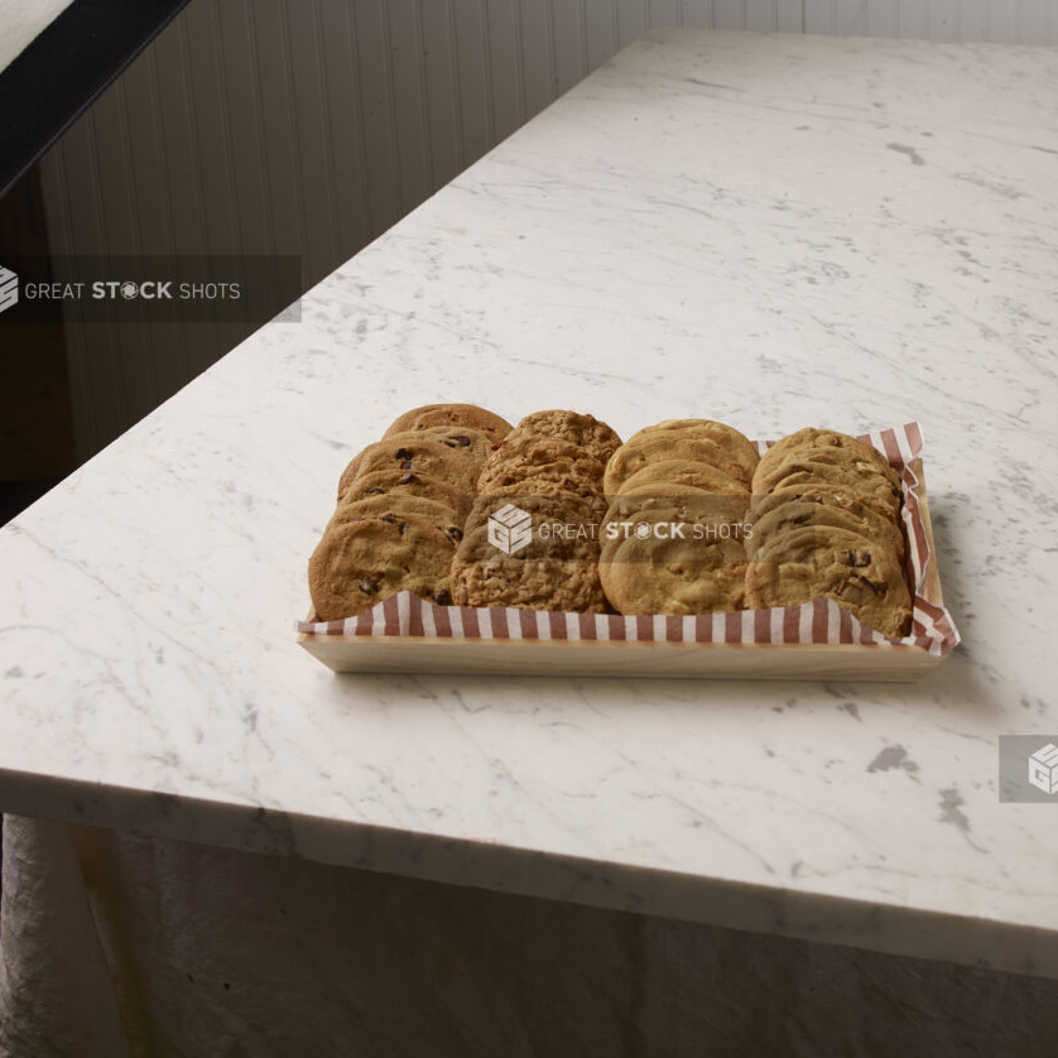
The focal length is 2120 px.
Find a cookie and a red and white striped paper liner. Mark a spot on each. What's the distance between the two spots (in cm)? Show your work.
Cookie: pixel (832, 576), depth ≈ 105.9 cm
Red and white striped paper liner: pixel (698, 625), depth ≈ 104.1 cm
Offset in the image plane ≈ 7.1 cm
Depth offset = 105.9 - 104.1 = 1.8 cm
Distance = √(offset in the image plane² + depth offset²) = √(7.1² + 1.8²) = 7.3 cm
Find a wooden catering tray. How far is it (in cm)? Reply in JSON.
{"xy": [664, 638], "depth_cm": 104.2}
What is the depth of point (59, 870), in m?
1.14
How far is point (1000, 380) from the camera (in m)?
1.38
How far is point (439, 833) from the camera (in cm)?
97.1
